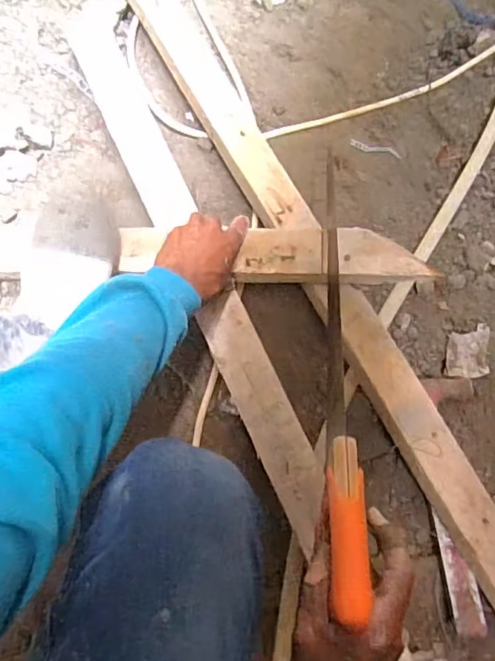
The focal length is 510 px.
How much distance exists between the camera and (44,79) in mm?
700

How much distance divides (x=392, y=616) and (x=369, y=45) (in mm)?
769

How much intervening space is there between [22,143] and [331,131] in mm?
419

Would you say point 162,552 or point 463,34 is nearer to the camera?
point 162,552

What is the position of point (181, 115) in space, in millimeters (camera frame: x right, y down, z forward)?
(-93, -303, 711)

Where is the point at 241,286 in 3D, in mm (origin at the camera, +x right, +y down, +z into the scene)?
(-8, -57, 658)

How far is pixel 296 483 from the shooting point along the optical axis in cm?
56.7

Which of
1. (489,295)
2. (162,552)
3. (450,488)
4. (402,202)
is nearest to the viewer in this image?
(162,552)

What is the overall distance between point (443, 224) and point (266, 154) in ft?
0.863

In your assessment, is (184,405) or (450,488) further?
(184,405)

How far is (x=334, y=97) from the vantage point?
29.41 inches

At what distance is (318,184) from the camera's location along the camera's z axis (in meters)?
0.688

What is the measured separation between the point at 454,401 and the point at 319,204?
0.307 metres

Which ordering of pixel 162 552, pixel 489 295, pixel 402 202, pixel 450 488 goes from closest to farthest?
pixel 162 552 → pixel 450 488 → pixel 489 295 → pixel 402 202

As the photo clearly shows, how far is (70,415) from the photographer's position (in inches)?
11.69

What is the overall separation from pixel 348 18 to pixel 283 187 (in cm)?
36.6

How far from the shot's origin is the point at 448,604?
57.5 centimetres

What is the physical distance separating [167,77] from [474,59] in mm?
455

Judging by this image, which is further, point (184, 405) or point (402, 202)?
point (402, 202)

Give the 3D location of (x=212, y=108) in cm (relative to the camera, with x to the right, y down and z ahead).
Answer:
(-4.6, -28.8, 65.2)

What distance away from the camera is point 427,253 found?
68.4 cm

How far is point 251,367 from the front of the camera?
582 mm

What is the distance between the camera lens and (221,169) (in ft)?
2.253
